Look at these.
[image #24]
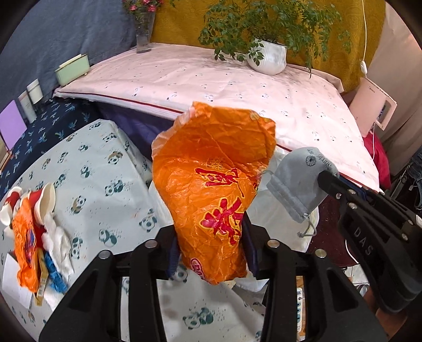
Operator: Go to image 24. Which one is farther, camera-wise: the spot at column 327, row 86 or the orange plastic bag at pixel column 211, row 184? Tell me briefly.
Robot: The spot at column 327, row 86, by depth.
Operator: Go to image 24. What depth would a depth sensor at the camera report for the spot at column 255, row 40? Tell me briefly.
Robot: 42.6 cm, roughly.
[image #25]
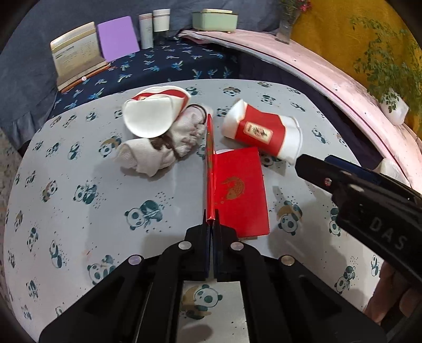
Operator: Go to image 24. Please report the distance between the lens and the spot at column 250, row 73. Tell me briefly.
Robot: Depth: 50.8 cm.
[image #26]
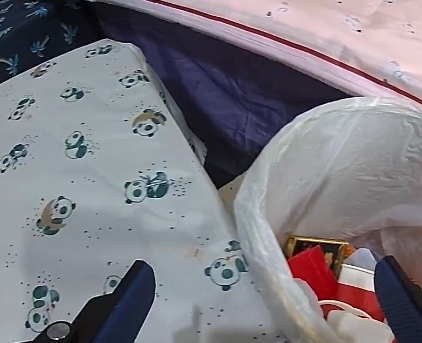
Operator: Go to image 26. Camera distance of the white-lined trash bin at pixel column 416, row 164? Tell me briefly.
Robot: Approximately 29.6 cm.
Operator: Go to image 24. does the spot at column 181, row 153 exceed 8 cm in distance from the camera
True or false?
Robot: true
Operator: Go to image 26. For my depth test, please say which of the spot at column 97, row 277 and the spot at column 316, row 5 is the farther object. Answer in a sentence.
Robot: The spot at column 316, row 5 is more distant.
